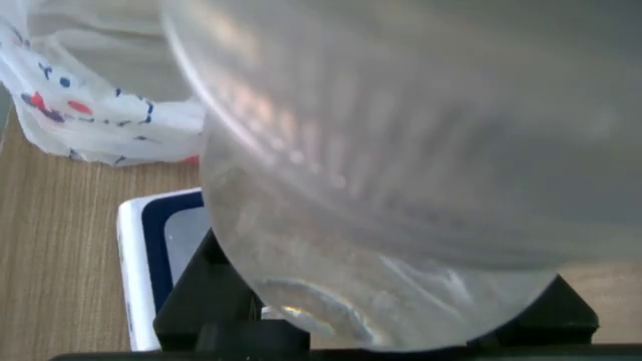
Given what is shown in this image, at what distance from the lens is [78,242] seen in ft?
0.77

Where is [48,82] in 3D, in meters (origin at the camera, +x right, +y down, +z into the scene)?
(-0.167, -0.060, 0.200)

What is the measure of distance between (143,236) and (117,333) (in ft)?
0.26

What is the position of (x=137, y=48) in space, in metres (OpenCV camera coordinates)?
(-0.171, -0.124, 0.306)

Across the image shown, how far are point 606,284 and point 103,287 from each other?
425mm

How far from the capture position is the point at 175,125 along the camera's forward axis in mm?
223

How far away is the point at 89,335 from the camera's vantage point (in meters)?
0.22

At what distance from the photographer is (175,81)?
31.2 cm

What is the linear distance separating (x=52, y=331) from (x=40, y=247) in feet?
0.19

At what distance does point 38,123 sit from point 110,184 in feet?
0.20

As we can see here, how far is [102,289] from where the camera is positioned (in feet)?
0.76

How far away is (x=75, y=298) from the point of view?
8.78 inches

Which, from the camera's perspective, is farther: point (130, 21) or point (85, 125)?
point (130, 21)

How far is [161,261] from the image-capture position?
0.676 ft

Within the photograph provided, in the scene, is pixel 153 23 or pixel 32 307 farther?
pixel 153 23

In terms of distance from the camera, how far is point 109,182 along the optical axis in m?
0.26

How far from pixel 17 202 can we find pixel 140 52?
0.16m

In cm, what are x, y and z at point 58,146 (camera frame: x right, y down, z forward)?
(-19.8, -2.6, 24.6)

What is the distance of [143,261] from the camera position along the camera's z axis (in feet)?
0.66

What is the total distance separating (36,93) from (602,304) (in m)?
0.48
